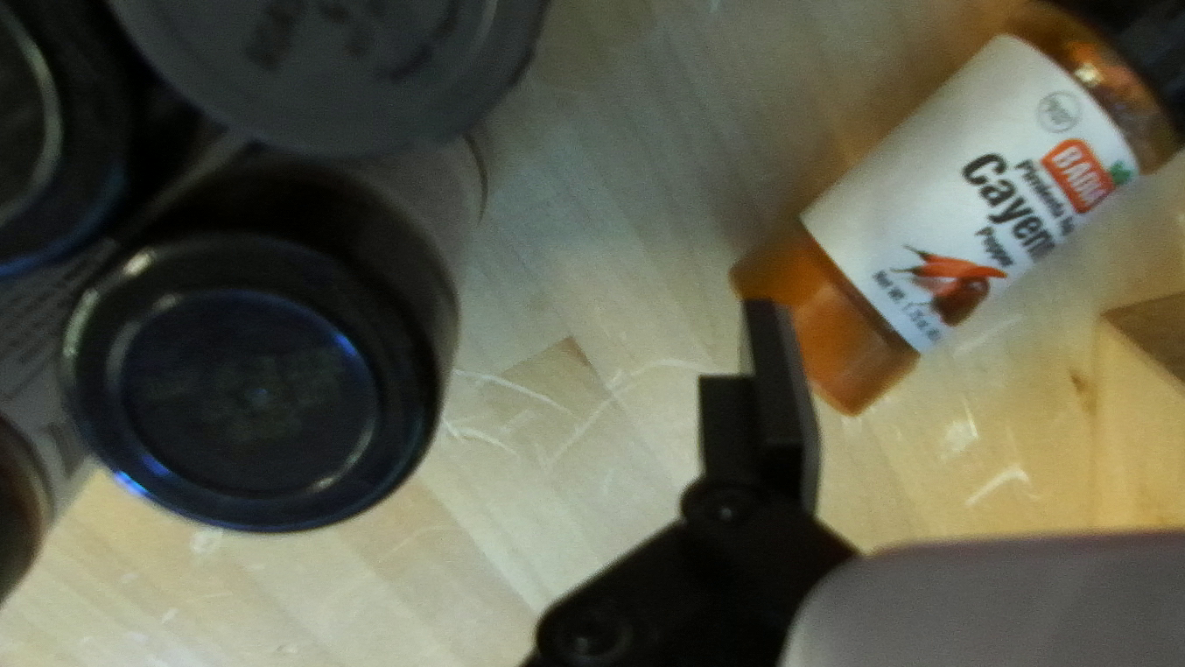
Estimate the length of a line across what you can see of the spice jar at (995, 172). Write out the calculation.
Actual size ≈ 4.0 cm
Edge pixels: (930, 98), (1057, 243)
Size in pixels = √((1057 − 930)² + (243 − 98)²) = 193 px
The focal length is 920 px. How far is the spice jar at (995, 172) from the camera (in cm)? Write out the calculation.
Distance from the camera = focal length × actual size / size in pixels = 920 × 4.0 / 193 = 19.1 cm
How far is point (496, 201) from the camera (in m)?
0.216
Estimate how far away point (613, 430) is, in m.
0.248
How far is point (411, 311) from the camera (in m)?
0.113
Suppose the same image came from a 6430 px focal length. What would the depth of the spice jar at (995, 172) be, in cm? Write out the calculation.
Distance from the camera = focal length × actual size / size in pixels = 6430 × 4.0 / 193 = 133.3 cm
